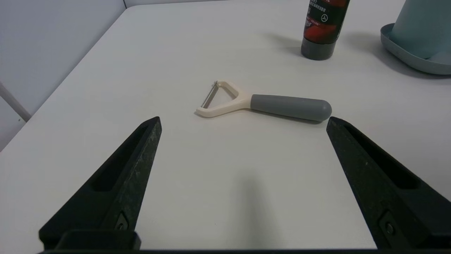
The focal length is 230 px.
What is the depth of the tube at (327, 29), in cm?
29.8
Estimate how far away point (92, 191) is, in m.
0.07
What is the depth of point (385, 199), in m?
0.08
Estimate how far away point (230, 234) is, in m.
0.17
